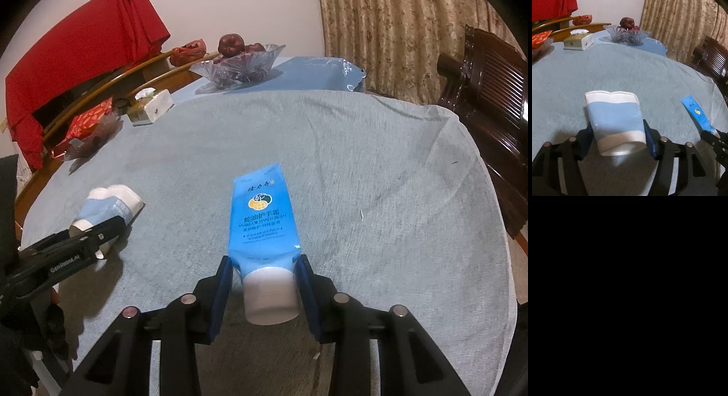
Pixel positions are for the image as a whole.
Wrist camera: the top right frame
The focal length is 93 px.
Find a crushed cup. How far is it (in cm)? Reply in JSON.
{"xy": [615, 122], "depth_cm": 9.0}
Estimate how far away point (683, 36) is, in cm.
121.6
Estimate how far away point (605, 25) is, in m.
0.400
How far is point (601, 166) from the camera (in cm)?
9.3
